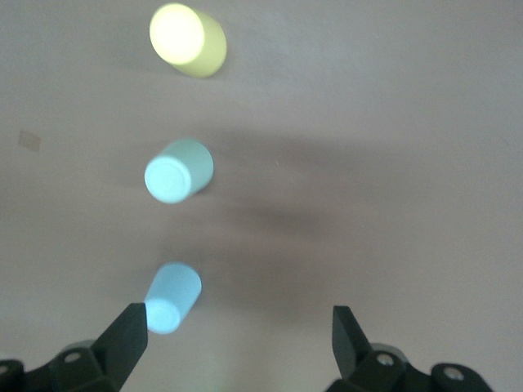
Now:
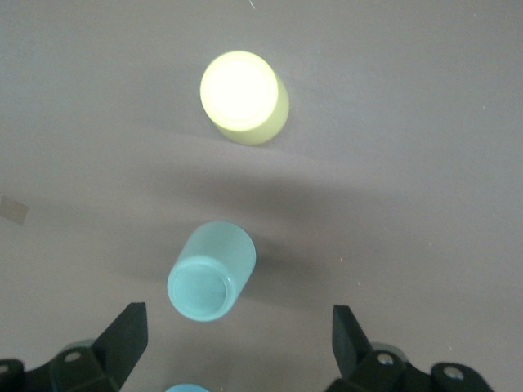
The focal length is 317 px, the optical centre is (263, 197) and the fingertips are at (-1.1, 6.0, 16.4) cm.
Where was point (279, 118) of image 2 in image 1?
[214, 54]
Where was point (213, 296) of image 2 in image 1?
[176, 183]
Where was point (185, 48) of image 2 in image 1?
[140, 1]
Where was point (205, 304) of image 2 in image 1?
[171, 188]
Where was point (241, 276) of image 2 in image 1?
[201, 175]
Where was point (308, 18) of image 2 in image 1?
out of view
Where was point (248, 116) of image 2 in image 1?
[184, 52]
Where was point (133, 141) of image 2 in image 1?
[111, 80]
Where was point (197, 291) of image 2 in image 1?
[164, 180]
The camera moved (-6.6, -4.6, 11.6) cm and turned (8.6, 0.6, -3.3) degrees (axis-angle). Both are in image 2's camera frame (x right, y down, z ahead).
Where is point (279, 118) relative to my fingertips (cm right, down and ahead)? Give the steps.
Match in image 1: (214, 54)
Lens distortion: small
With the camera's turn undone = (214, 54) rotated by (-8.6, -0.6, 3.3) degrees = (220, 105)
Disparity in x = 220 - 279 = -59 px
Pixels from centre = 220 - 263 = -43 px
Depth = (focal length * move right - pixels from centre * move ahead) / disparity = (317 * (-6.6) - (-43) * 11.6) / (-59) = (-2092.2 - (-498.8)) / (-59) = -1593.4 / (-59) = 27.0 cm
Right of the camera = (x - centre x) * depth / focal length = (279 - 263) * 27.0 / 317 = 1.4 cm
Down from the camera = (y - centre y) * depth / focal length = (118 - 197) * 27.0 / 317 = -6.7 cm
Offset = (right, down, depth) - fingertips = (1.4, -6.7, 27.0) - (-1.1, 6.0, 16.4) = (2.5, -12.7, 10.6) cm
Between the fingers? no
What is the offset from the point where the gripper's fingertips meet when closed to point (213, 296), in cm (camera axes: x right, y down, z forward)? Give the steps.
Match in image 1: (176, 183)
Lens distortion: small
With the camera's turn undone = (176, 183) rotated by (-8.6, -0.6, 3.3) degrees = (172, 226)
Disparity in y = 226 - 296 = -70 px
Pixels from centre = 226 - 197 = 29 px
Depth = (focal length * move down - pixels from centre * move ahead) / disparity = (317 * (-4.6) - 29 * 11.6) / (-70) = (-1458.2 - 336.4) / (-70) = -1794.6 / (-70) = 25.6 cm
Right of the camera = (x - centre x) * depth / focal length = (213 - 263) * 25.6 / 317 = -4.0 cm
Down from the camera = (y - centre y) * depth / focal length = (296 - 197) * 25.6 / 317 = 8.0 cm
Offset = (right, down, depth) - fingertips = (-4.0, 8.0, 25.6) - (-1.1, 6.0, 16.4) = (-2.9, 2.0, 9.2) cm
Between the fingers? no
